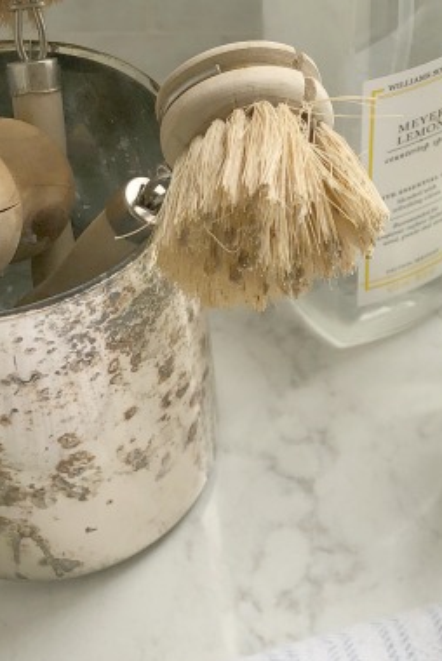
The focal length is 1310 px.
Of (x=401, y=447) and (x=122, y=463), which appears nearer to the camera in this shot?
(x=122, y=463)

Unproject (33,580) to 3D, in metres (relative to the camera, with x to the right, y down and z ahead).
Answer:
(-0.06, 0.09, 0.45)

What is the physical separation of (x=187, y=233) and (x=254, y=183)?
0.08ft

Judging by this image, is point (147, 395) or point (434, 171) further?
point (434, 171)

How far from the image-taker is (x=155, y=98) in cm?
39

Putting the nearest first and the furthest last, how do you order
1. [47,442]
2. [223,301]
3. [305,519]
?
[223,301], [47,442], [305,519]

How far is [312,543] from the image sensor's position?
1.54ft

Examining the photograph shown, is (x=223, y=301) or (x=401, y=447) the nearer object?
(x=223, y=301)

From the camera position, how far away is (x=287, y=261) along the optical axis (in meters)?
0.31

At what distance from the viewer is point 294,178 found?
303 millimetres

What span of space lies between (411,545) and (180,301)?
14cm

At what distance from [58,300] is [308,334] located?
0.20 m

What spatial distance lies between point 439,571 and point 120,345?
15cm

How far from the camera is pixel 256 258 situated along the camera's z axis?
0.31 metres

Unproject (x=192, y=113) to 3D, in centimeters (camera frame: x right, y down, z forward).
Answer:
(-1, -5, 32)

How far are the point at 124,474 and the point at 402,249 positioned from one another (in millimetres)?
151

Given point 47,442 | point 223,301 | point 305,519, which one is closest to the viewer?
point 223,301

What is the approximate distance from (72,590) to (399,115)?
0.66ft

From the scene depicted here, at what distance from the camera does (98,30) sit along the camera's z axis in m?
0.57

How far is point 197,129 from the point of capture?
1.07ft

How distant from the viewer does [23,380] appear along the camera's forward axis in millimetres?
367

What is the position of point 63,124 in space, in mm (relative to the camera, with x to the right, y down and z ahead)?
(-49, -65, 412)

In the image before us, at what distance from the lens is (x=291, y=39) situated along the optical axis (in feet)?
1.55
